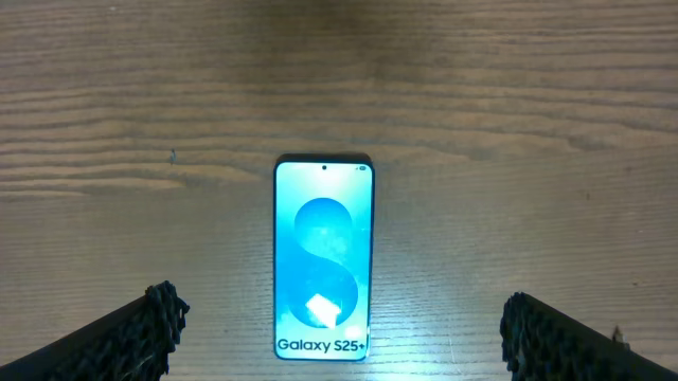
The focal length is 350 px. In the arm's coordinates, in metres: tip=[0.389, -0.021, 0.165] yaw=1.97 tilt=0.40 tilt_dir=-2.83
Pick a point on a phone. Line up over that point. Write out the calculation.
Phone: pixel (323, 183)
Spot straight below the gripper: (332, 222)
Gap right in the picture ~ -0.006 m
Gap up in the picture ~ 0.029 m
Picture right, in the arm's axes = (cos(yaw), sin(yaw)) = (cos(1.97), sin(1.97)) = (-0.389, 0.921)
Picture up, in the arm's axes = (-sin(yaw), cos(yaw)) = (-0.921, -0.389)
Move = gap right * picture right + gap up * picture up = -0.006 * (-0.389, 0.921) + 0.029 * (-0.921, -0.389) = (-0.024, -0.017) m
New position = tip + move = (0.389, -0.021) + (-0.024, -0.017) = (0.365, -0.038) m
Length of the move = sqrt((-0.024)**2 + (-0.017)**2) = 0.029 m
Lined up to begin with (within 0.02 m)? 0.029 >= 0.02, so no
